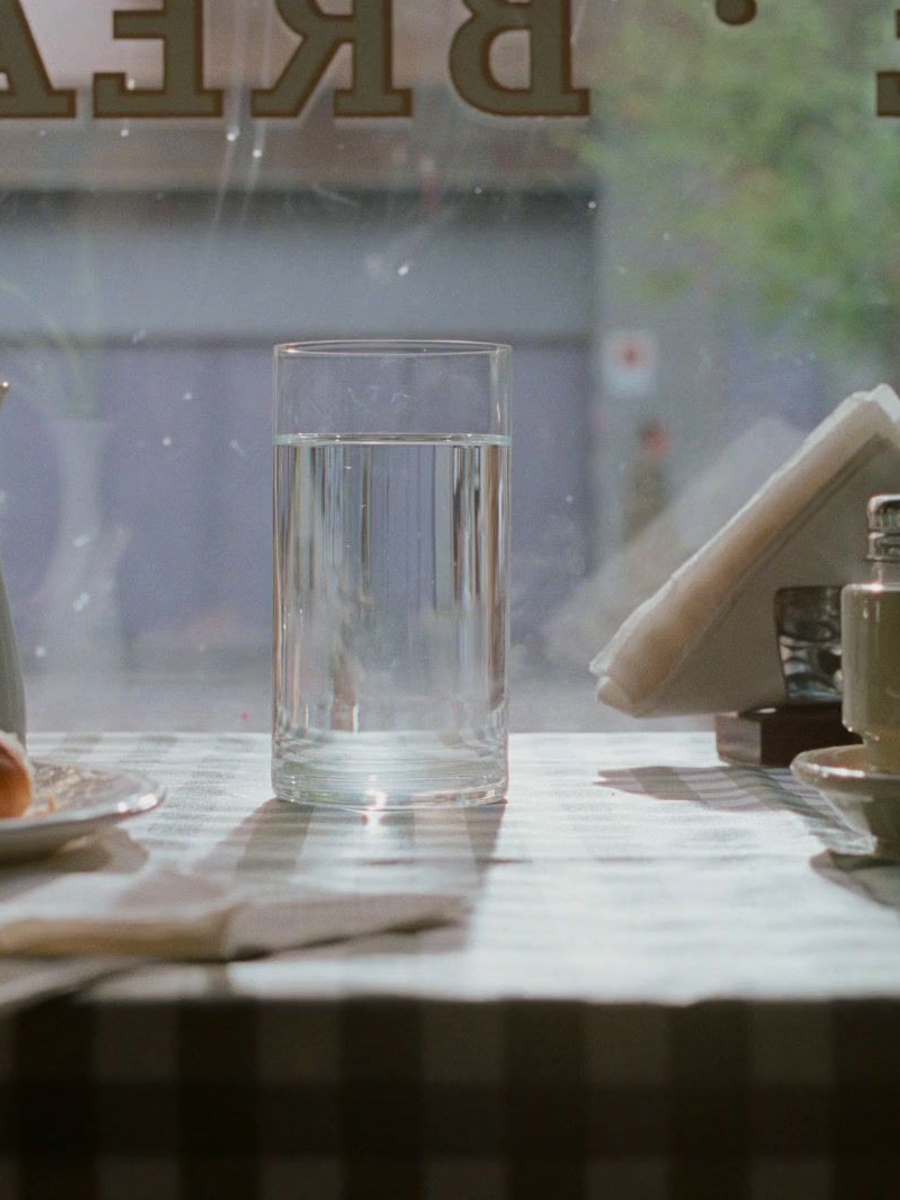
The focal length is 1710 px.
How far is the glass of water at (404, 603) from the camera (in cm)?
68.9
